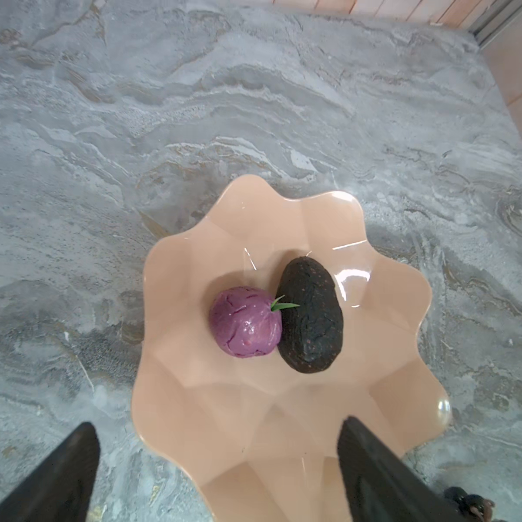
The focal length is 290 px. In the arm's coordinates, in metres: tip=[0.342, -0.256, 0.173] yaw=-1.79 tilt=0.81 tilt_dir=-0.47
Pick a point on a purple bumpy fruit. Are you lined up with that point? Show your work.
Purple bumpy fruit: at (244, 322)
Going straight down, the gripper lands at: (174, 403)
Gap right in the picture ≈ 0.048 m
Gap up in the picture ≈ 0.051 m
Picture right, in the arm's axes = (cos(yaw), sin(yaw)) = (cos(-1.79), sin(-1.79)) = (-0.217, -0.976)
Picture up, in the arm's axes = (-sin(yaw), cos(yaw)) = (0.976, -0.217)
Move = gap right · picture right + gap up · picture up = 0.048 · (-0.217, -0.976) + 0.051 · (0.976, -0.217) = (0.039, -0.058) m
New position = tip + move = (0.342, -0.256) + (0.039, -0.058) = (0.381, -0.314) m
Length of the move = √(0.039² + (-0.058)²) = 0.070 m
Lined up (within 0.02 m)? 0.070 ≥ 0.02, so no
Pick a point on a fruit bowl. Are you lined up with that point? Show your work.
Fruit bowl: at (205, 397)
Going straight down, the gripper lands at: (174, 403)
Gap right in the picture ≈ 0.027 m
Gap up in the picture ≈ 0.002 m
Picture right, in the arm's axes = (cos(yaw), sin(yaw)) = (cos(-1.79), sin(-1.79)) = (-0.217, -0.976)
Picture up, in the arm's axes = (-sin(yaw), cos(yaw)) = (0.976, -0.217)
Move = gap right · picture right + gap up · picture up = 0.027 · (-0.217, -0.976) + 0.002 · (0.976, -0.217) = (-0.004, -0.027) m
New position = tip + move = (0.342, -0.256) + (-0.004, -0.027) = (0.338, -0.283) m
Length of the move = √((-0.004)² + (-0.027)²) = 0.027 m
Lined up (within 0.02 m)? 0.027 ≥ 0.02, so no
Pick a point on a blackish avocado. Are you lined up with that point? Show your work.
Blackish avocado: at (309, 317)
Going straight down, the gripper lands at: (174, 403)
Gap right in the picture ≈ 0.103 m
Gap up in the picture ≈ 0.056 m
Picture right, in the arm's axes = (cos(yaw), sin(yaw)) = (cos(-1.79), sin(-1.79)) = (-0.217, -0.976)
Picture up, in the arm's axes = (-sin(yaw), cos(yaw)) = (0.976, -0.217)
Move = gap right · picture right + gap up · picture up = 0.103 · (-0.217, -0.976) + 0.056 · (0.976, -0.217) = (0.032, -0.113) m
New position = tip + move = (0.342, -0.256) + (0.032, -0.113) = (0.374, -0.369) m
Length of the move = √(0.032² + (-0.113)²) = 0.117 m
Lined up (within 0.02 m)? 0.117 ≥ 0.02, so no
